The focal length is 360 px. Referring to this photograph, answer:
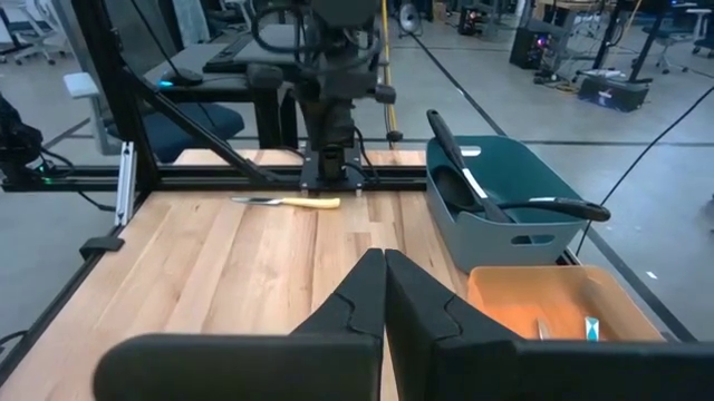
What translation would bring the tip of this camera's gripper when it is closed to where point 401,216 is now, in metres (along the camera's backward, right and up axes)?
(-0.561, 0.077, -0.007)

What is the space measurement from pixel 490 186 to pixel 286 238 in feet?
1.349

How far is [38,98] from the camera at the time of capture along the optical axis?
136.26 inches

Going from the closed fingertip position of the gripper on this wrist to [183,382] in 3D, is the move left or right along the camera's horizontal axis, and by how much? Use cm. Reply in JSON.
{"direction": "left", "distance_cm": 2.7}

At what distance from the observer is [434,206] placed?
64.7 centimetres

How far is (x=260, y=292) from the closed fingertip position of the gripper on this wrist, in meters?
0.442

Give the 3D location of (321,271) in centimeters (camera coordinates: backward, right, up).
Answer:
(-55.0, -4.8, -10.4)

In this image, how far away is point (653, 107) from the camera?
373.4 cm

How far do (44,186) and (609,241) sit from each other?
2384 millimetres

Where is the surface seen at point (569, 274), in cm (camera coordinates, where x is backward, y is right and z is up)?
(-48.3, 29.0, -9.7)

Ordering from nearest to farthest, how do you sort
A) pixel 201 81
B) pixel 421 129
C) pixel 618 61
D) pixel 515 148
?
pixel 515 148 < pixel 201 81 < pixel 421 129 < pixel 618 61

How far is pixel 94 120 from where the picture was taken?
1630 millimetres

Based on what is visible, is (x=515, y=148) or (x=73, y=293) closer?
(x=73, y=293)

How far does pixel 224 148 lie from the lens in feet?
2.227

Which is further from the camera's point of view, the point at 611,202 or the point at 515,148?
the point at 611,202

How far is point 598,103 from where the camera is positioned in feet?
12.546

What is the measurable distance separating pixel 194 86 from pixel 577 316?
109.4 centimetres

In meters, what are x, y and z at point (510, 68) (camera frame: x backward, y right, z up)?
(-4.960, 2.164, 1.854)

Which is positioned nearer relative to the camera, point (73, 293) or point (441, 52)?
point (73, 293)

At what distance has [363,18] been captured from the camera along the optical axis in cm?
35.8

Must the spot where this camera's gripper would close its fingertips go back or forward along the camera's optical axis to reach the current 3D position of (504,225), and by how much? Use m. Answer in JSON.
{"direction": "forward", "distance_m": 0.357}

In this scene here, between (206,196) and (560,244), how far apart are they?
0.614 metres

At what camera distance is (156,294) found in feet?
1.656

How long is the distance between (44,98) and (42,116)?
1.760ft

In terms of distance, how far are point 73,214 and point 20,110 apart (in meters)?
2.144

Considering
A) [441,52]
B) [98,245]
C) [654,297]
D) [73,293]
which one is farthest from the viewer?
[441,52]

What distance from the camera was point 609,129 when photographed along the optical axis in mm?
3267
